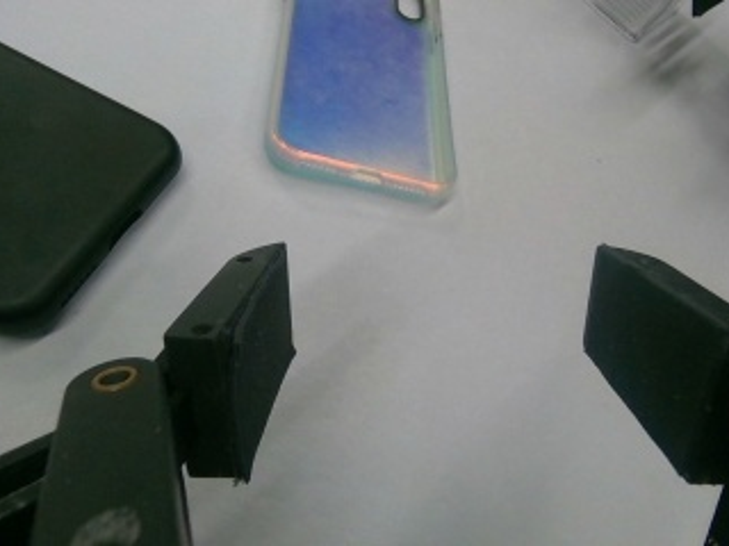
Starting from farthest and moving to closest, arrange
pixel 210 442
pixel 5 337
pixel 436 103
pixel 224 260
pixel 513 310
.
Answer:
pixel 436 103, pixel 513 310, pixel 224 260, pixel 5 337, pixel 210 442

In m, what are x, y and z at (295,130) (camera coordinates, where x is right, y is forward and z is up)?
(-0.026, 0.191, 0.054)

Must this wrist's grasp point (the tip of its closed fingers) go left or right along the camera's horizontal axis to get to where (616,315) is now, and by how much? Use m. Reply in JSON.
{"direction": "right", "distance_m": 0.033}

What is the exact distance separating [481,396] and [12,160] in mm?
156

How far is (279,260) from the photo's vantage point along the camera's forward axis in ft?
0.319

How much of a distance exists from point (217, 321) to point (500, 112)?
0.203 meters

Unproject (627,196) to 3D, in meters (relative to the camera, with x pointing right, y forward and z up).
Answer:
(0.129, 0.235, 0.037)

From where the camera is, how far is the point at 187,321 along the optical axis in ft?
0.240

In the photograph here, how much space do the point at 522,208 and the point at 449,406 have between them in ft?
0.317

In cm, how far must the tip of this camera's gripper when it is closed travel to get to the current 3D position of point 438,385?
5.9

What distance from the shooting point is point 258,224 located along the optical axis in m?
0.167

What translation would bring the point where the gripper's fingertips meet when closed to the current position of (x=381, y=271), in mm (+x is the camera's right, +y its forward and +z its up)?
(-10, 62, 2)

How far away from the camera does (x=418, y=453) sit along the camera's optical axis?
0.146 meters

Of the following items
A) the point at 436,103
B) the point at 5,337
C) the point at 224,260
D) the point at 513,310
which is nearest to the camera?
the point at 5,337

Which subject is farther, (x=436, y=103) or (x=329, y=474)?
(x=436, y=103)

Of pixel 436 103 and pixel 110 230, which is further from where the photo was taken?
pixel 436 103

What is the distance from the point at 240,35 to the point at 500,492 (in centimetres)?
19.9

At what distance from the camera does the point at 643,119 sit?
0.273 meters

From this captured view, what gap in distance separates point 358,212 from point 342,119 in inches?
1.78

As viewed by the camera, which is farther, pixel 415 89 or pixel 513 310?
pixel 415 89

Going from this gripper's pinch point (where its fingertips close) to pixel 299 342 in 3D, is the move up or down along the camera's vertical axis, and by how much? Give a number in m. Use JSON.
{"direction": "down", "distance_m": 0.019}

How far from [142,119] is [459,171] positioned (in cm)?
12.0

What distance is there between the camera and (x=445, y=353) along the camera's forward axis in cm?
16.5

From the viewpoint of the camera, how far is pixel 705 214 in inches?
9.80

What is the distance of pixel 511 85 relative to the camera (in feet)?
0.815

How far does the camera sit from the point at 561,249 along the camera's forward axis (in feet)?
0.672

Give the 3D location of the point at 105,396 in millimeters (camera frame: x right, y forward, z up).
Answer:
(-33, 65, -16)
